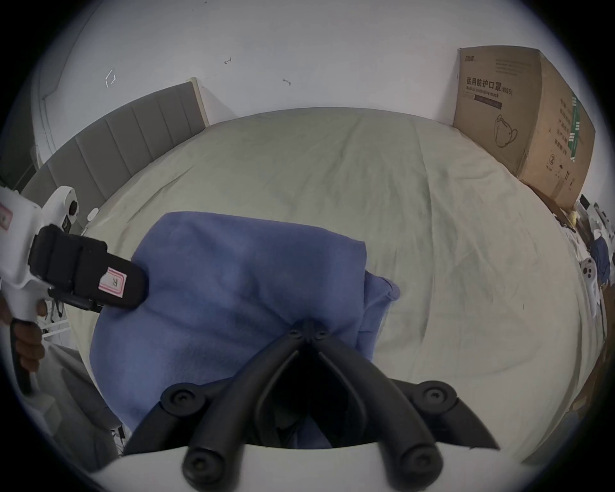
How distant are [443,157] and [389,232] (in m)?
0.30

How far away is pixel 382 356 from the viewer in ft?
0.34

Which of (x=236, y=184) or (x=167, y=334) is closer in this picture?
(x=167, y=334)

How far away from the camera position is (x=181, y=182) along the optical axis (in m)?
0.31

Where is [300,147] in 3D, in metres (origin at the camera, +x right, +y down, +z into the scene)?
(-0.014, -0.202, 0.336)

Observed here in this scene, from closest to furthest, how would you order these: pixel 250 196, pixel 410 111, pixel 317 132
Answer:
1. pixel 250 196
2. pixel 317 132
3. pixel 410 111

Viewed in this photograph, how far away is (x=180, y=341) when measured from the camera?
10.5 centimetres

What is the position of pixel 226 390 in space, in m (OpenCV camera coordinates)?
(-0.029, 0.052, 0.048)

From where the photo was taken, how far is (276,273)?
12.9 cm

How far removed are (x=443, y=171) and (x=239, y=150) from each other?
433 millimetres

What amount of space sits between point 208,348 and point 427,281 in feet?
0.59

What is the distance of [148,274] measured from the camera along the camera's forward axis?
0.450 feet

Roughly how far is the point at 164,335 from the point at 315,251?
0.463 feet

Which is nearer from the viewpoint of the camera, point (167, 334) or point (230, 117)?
point (167, 334)

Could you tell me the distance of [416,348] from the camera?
0.331 ft

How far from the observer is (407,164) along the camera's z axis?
26.1 centimetres

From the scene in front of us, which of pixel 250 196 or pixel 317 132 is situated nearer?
pixel 250 196

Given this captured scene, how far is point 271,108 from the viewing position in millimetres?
842

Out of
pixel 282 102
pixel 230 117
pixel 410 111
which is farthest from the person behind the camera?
pixel 230 117

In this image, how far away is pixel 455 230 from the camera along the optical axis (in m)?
0.16

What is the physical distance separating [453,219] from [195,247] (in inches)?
11.13

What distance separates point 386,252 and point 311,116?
2.141 feet

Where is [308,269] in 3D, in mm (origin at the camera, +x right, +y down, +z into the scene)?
(1, 16, 126)
